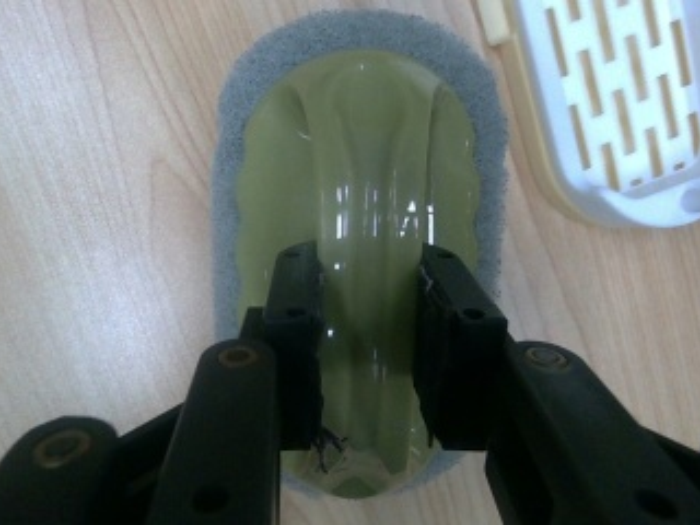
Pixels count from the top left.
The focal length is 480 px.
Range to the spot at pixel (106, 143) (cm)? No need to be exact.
14 cm
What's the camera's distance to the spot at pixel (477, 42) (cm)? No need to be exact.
17 cm
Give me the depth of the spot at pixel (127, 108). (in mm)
144 mm
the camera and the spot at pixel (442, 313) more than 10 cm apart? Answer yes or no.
no
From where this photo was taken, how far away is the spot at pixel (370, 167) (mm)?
88 mm
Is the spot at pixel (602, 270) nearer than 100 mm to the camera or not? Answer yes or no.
no
